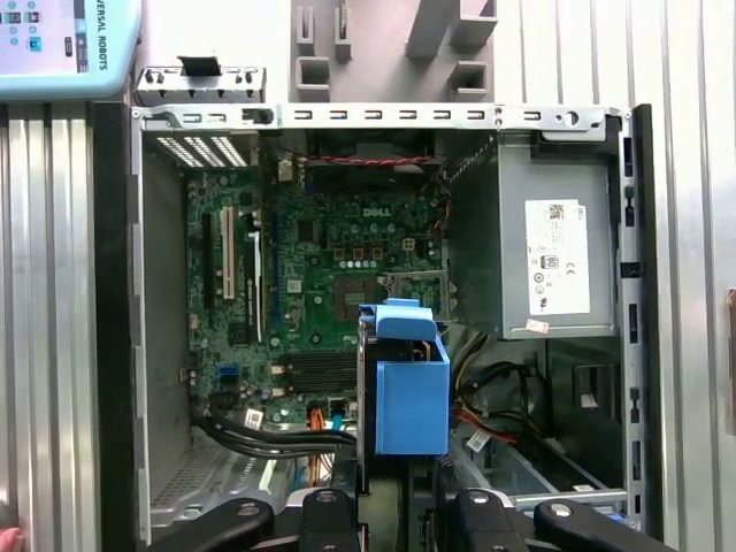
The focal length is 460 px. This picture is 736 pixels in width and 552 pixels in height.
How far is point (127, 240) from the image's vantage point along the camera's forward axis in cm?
27.7

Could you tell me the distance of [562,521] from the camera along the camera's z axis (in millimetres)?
100

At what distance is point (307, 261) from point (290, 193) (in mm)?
67

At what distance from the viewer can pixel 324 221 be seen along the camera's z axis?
17.30 inches

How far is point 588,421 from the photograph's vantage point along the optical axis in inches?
14.68

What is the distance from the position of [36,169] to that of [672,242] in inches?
25.64

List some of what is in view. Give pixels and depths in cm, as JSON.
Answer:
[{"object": "motherboard", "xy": [311, 265], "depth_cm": 43.8}, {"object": "power supply", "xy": [551, 253], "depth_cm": 30.9}]

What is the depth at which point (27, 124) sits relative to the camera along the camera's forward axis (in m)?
0.438

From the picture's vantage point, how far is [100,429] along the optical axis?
27.3cm

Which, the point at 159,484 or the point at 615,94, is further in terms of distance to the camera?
the point at 615,94

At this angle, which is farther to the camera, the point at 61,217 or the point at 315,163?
the point at 61,217

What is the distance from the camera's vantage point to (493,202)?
0.318m

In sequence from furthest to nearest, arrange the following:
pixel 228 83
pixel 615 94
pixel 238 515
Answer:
pixel 615 94 > pixel 228 83 > pixel 238 515

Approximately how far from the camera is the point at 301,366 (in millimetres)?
431

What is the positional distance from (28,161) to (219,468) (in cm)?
34.8

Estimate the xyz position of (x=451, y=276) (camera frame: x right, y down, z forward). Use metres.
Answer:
(0.079, -0.004, 0.436)

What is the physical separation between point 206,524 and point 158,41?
485 millimetres

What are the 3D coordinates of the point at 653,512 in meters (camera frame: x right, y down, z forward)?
(0.190, 0.154, 0.299)
